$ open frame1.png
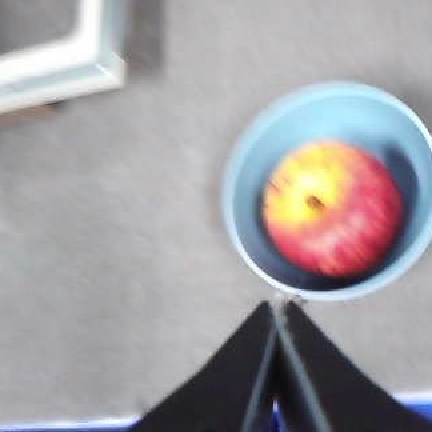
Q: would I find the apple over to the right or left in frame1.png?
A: Right.
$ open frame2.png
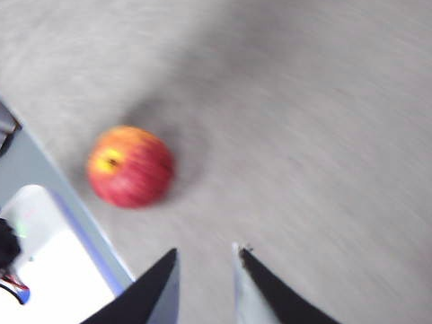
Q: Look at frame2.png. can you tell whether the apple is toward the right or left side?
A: Left.
